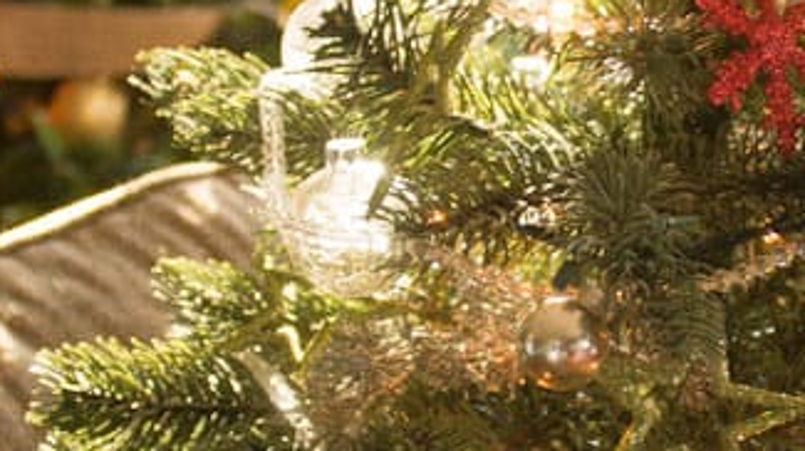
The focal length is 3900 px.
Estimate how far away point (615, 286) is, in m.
1.194
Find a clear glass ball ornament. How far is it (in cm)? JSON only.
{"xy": [343, 224], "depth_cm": 127.3}
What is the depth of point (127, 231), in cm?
168.5
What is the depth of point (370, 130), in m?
1.263
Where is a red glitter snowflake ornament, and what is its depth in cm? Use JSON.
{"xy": [771, 45], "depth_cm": 121.3}
